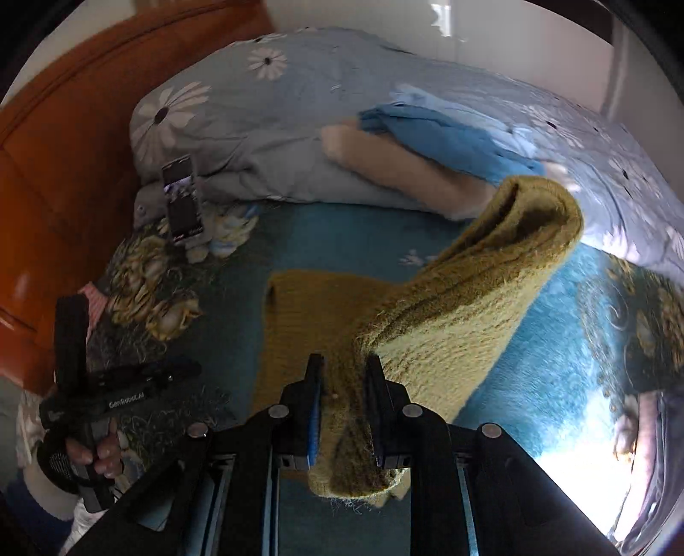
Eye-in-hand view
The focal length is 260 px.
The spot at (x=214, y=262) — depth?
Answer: I'd say 46.5 cm.
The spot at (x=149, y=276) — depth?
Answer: I'd say 47.7 cm.
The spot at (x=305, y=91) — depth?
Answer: I'd say 55.7 cm.
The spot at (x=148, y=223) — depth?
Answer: I'd say 53.7 cm.
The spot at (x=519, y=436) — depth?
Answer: I'd say 24.6 cm.
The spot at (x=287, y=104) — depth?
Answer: I'd say 52.4 cm.
